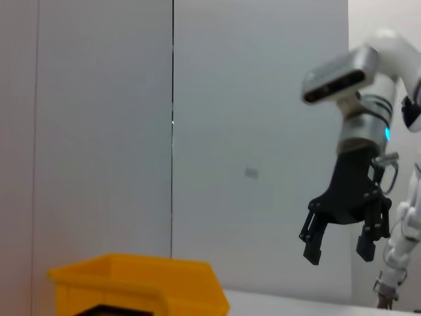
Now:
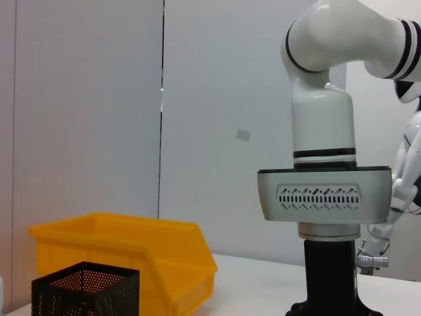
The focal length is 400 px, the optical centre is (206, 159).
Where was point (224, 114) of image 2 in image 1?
[232, 152]
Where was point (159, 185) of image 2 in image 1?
[171, 223]
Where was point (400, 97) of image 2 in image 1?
[408, 126]
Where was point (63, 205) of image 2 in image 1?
[80, 247]
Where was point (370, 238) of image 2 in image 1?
[387, 268]
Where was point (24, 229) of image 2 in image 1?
[43, 272]
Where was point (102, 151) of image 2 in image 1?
[116, 193]
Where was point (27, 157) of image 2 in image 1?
[46, 202]
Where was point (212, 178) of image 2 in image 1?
[223, 214]
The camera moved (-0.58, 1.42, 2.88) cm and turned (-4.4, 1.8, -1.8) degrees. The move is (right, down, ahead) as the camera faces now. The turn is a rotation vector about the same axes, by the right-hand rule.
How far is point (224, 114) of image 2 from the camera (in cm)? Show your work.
In image 1: (232, 152)
Lens distortion: small
With the camera's turn undone = (232, 152) rotated by (4.4, -1.8, 1.8) degrees = (220, 122)
Disparity in y = 122 - 114 = 8 px, too small to triangulate
Depth: about 87.3 cm
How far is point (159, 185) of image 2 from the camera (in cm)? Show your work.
In image 1: (171, 223)
Lens distortion: small
With the camera's turn undone = (171, 223) rotated by (4.4, -1.8, 1.8) degrees = (157, 191)
Disparity in y = 191 - 185 = 6 px, too small to triangulate
Depth: about 92.4 cm
